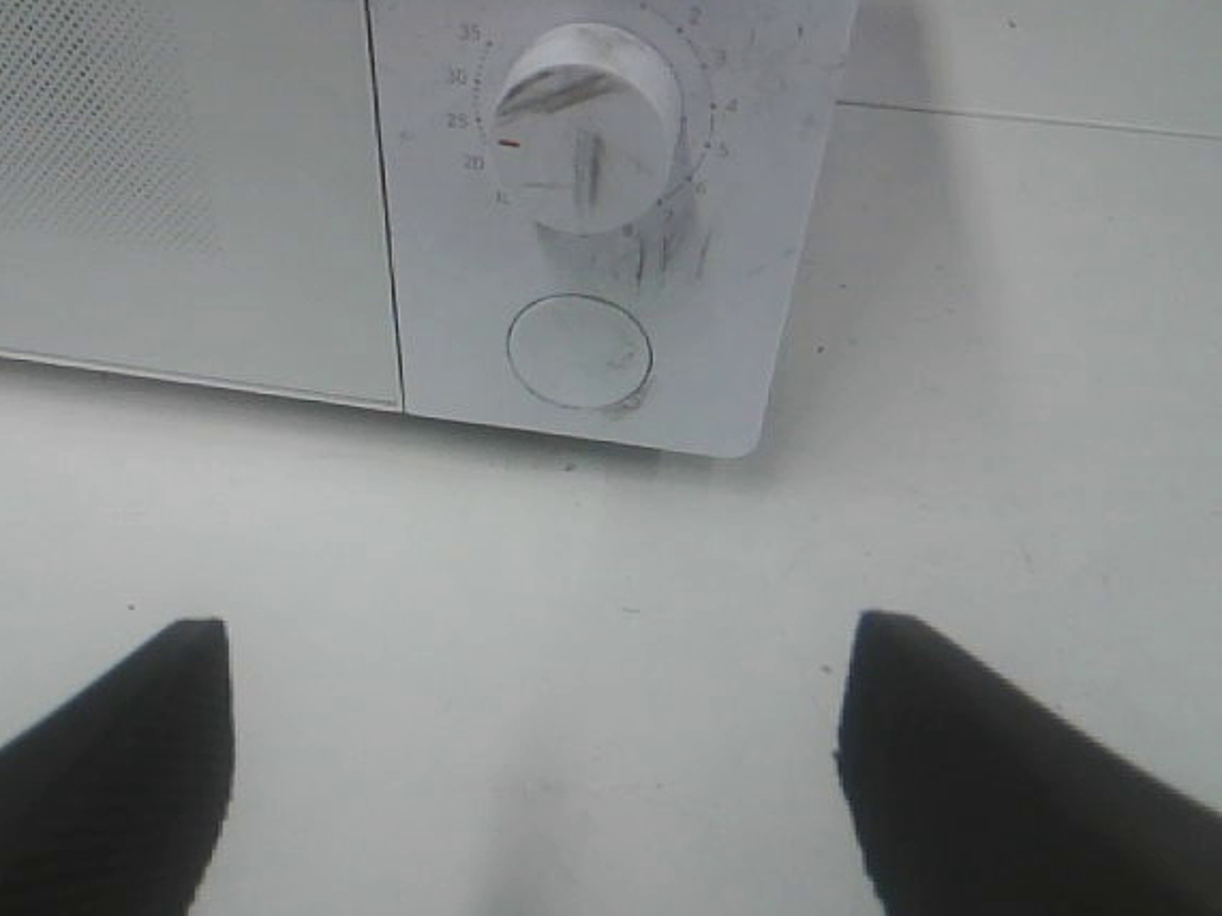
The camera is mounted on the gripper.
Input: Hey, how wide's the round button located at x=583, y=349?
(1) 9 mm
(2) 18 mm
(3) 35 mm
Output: (3) 35 mm
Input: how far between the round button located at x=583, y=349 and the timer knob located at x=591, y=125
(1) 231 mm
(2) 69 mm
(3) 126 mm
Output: (2) 69 mm
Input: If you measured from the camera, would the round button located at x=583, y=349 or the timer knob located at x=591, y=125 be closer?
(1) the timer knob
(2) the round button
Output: (1) the timer knob
